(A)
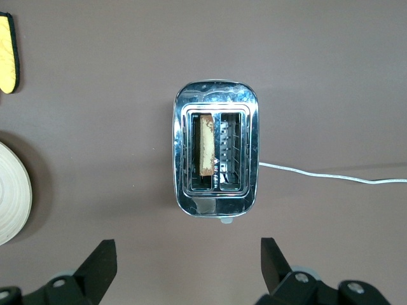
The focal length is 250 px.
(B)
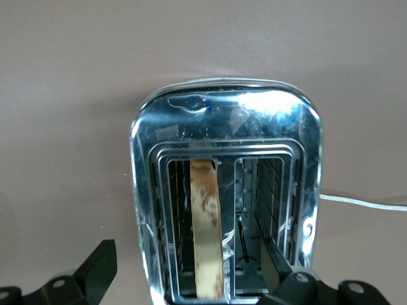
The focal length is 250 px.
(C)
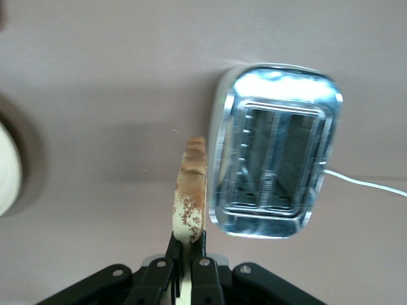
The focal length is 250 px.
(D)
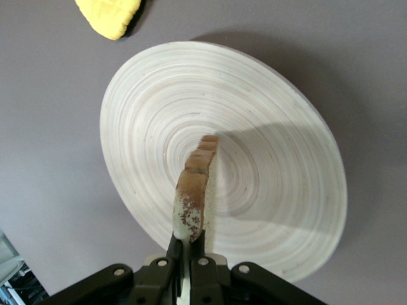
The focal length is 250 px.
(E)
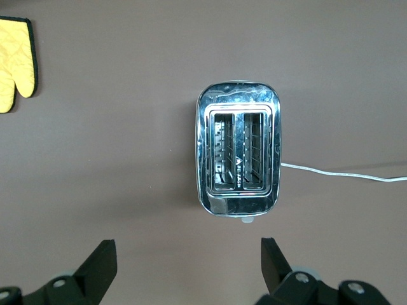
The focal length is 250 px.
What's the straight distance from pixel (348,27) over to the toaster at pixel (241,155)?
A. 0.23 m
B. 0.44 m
B.
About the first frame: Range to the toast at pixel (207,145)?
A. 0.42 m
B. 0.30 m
A.
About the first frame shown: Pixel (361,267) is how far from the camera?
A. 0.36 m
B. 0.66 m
B.
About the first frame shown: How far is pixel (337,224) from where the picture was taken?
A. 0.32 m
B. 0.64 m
B.
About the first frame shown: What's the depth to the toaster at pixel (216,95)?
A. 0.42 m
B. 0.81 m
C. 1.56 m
A.
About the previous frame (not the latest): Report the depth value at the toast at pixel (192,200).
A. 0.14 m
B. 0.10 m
A.
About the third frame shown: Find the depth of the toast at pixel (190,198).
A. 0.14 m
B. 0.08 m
A.
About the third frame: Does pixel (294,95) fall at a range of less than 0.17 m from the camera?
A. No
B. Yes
A.
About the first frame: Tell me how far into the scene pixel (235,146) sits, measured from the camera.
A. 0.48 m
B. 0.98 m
A.
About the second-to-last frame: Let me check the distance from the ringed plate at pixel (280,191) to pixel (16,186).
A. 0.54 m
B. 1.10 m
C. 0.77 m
C.
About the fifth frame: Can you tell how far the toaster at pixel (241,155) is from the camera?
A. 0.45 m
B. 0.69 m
A.
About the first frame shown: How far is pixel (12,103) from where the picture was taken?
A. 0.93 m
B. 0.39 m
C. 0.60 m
C.
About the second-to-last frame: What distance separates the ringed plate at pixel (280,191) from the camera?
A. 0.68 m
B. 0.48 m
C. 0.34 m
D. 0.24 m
D.
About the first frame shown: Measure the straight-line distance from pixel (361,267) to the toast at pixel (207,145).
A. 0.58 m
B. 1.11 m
A.
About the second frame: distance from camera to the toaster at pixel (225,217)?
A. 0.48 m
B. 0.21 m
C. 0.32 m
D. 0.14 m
B.
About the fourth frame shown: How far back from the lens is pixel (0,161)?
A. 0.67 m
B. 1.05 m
A.
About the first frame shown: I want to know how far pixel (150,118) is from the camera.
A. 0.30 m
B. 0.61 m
B.
